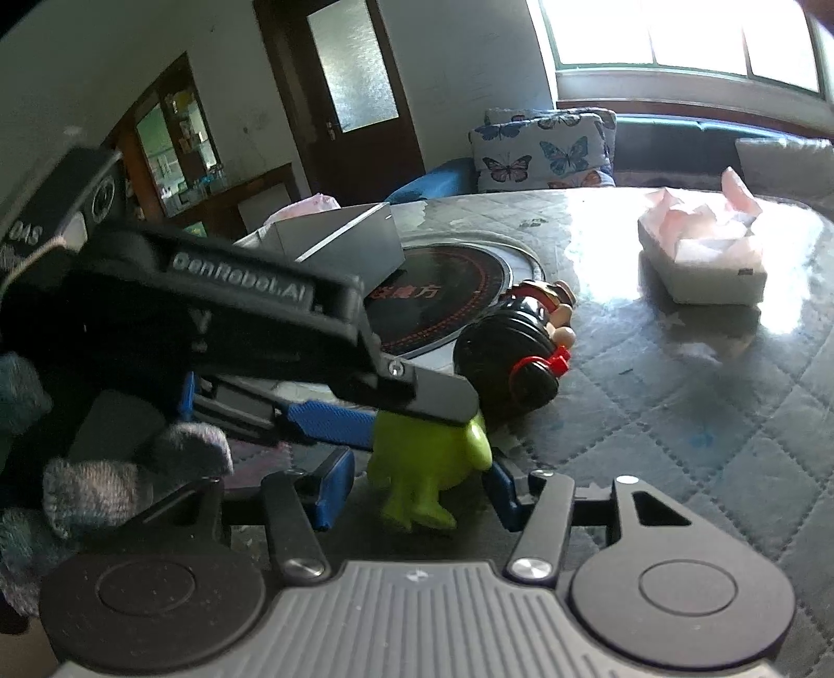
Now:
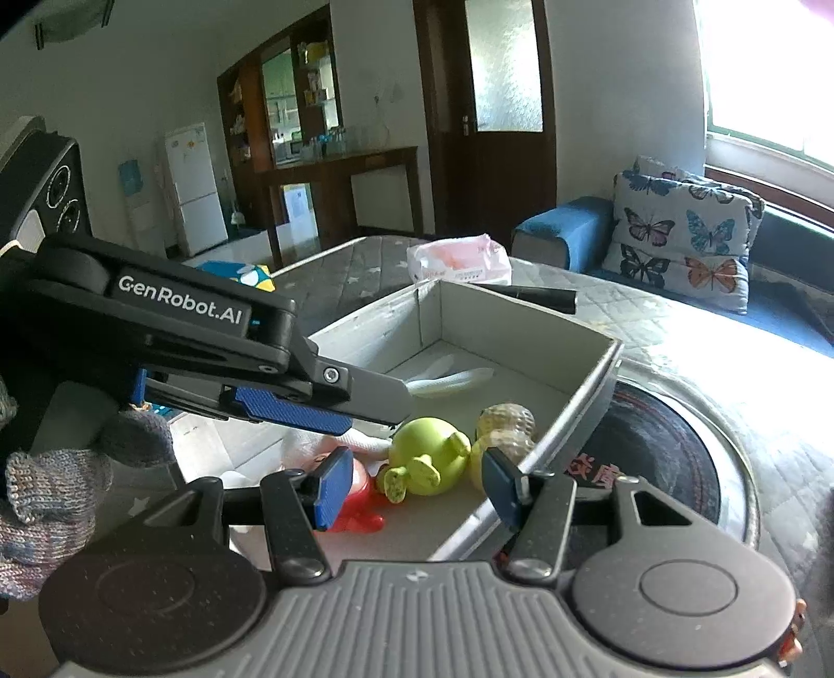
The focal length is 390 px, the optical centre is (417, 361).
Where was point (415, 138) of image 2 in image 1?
[287, 156]
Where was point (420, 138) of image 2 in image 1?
[292, 155]
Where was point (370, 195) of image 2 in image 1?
[258, 216]
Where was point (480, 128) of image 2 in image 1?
[344, 130]
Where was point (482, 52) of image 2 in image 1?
[332, 59]
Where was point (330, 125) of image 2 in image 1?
[209, 166]
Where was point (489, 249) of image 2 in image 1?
[322, 201]
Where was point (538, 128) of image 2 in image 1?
[395, 114]
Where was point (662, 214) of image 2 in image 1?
[517, 152]
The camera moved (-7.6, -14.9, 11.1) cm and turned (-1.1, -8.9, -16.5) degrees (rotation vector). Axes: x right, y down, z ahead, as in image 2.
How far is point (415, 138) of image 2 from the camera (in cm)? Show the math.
Match in image 1: (287, 156)
Lens distortion: too large to triangulate
Depth by eye ~ 224.0 cm
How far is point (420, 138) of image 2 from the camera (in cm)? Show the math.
Match in image 1: (292, 155)
Lens distortion: too large to triangulate
Depth by eye ~ 222.0 cm
